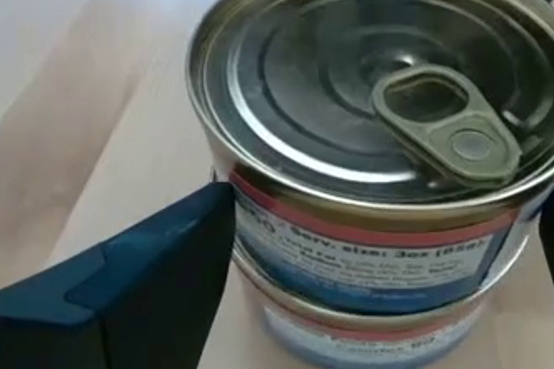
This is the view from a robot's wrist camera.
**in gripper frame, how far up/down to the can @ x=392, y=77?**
25 millimetres up

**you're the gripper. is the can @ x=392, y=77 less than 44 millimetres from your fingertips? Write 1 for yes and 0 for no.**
1

